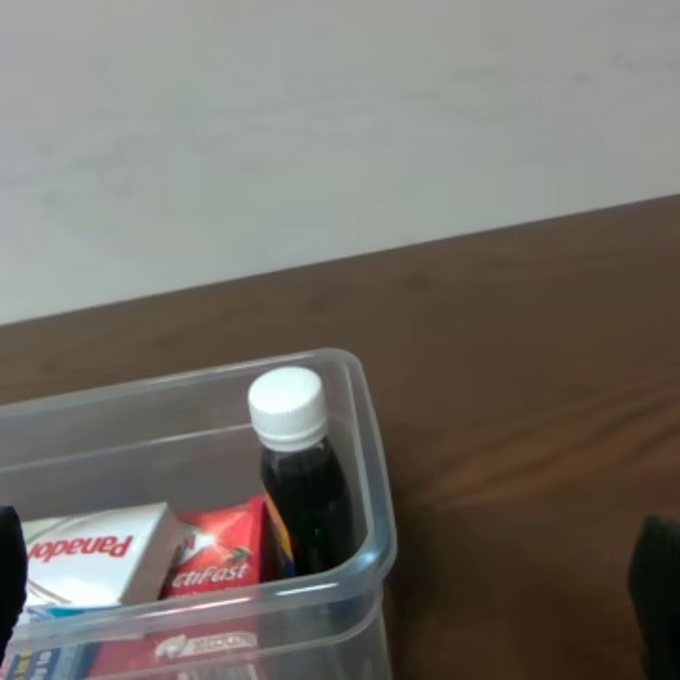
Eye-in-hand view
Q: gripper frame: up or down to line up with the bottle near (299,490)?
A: down
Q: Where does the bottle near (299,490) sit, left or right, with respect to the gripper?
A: left
